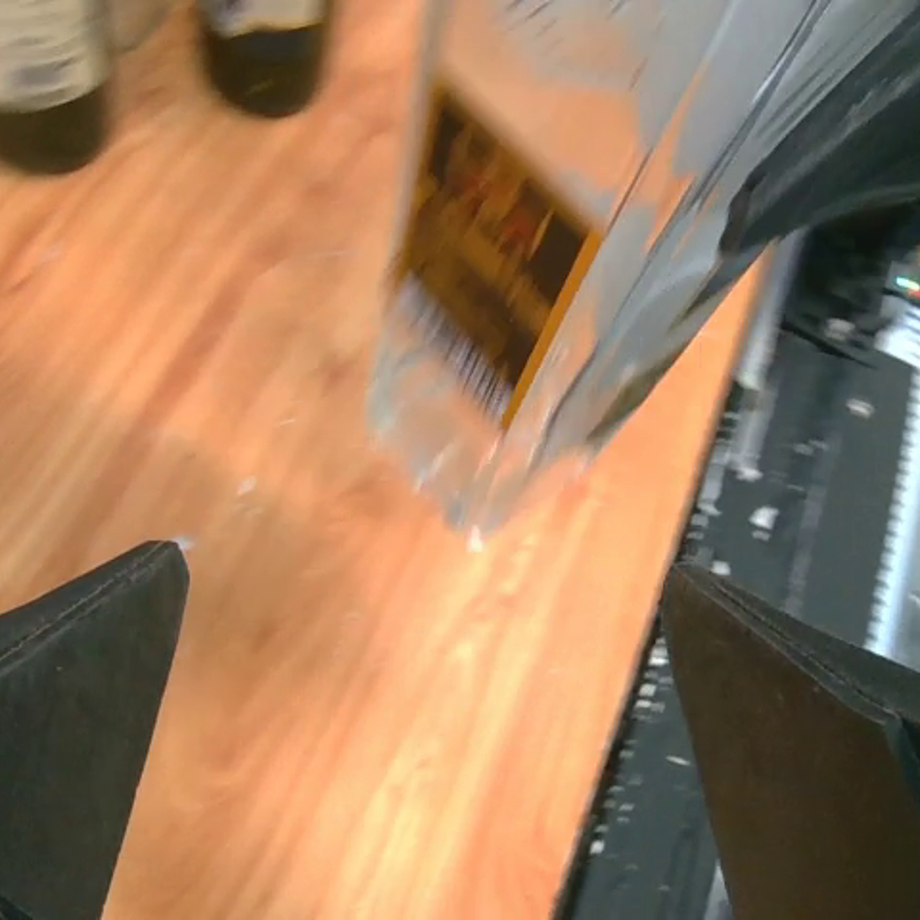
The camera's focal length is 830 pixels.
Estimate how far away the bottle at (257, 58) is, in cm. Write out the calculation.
Real size ≈ 6.2 cm
Opposite edges: (204, 58), (322, 58)
Size in pixels = 322 − 204 = 118 px
Depth = focal length × real size / size in pixels = 830 × 6.2 / 118 = 43.6 cm
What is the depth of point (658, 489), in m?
0.45
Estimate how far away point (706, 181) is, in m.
0.12
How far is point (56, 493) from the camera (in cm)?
37.0
